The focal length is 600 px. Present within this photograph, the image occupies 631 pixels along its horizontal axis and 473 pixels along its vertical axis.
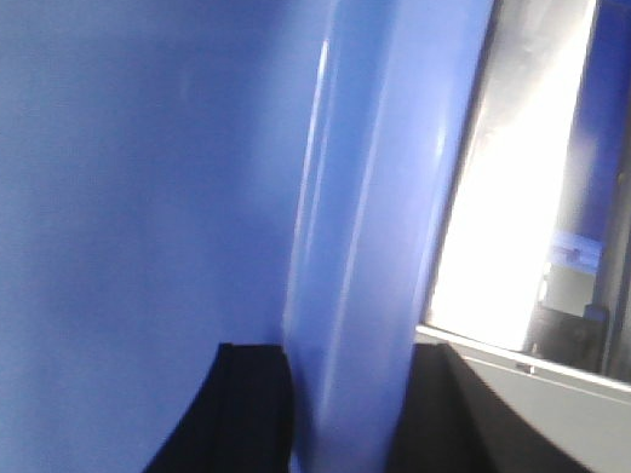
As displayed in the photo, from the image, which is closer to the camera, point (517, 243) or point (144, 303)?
point (144, 303)

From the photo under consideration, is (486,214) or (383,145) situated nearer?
(383,145)

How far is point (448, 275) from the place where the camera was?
0.205 meters

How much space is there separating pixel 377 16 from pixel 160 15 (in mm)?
99

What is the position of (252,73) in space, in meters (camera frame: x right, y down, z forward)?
(-0.018, -0.047, 0.170)

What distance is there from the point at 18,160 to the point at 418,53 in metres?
0.133

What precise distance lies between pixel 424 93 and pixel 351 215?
0.83 inches

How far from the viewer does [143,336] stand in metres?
0.171

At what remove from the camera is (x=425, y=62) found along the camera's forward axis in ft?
0.274

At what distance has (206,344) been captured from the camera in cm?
16.9

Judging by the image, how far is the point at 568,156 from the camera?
21.1 centimetres

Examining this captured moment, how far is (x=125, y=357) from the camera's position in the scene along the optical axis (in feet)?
0.561

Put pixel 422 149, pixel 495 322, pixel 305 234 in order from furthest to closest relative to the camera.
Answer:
pixel 495 322 → pixel 305 234 → pixel 422 149

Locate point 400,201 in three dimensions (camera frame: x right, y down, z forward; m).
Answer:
(0.012, -0.005, 0.086)

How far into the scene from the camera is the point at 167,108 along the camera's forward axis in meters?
0.172

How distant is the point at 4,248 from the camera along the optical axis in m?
0.174

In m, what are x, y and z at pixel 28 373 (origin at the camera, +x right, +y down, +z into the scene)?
(-0.081, 0.039, 0.173)

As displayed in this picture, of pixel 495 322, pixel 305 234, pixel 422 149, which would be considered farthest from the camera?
pixel 495 322

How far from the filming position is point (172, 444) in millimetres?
81

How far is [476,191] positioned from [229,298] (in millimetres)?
96

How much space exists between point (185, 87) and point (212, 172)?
26 mm

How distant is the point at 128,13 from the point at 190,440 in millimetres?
134
